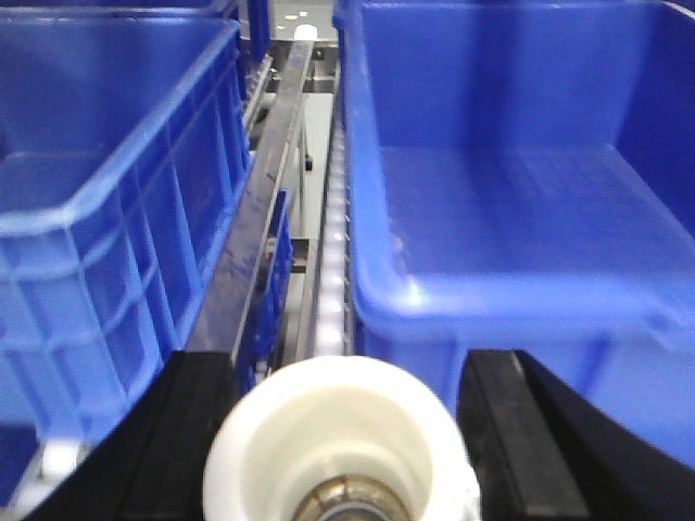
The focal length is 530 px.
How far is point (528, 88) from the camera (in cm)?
61.7
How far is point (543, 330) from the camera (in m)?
0.21
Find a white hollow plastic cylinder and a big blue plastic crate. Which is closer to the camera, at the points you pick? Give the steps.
White hollow plastic cylinder: pixel (331, 417), depth: about 10.9 cm
Big blue plastic crate: pixel (134, 268), depth: about 31.8 cm
Depths: 10.9 < 31.8
Closer to the camera: white hollow plastic cylinder
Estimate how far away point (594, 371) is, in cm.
23.7
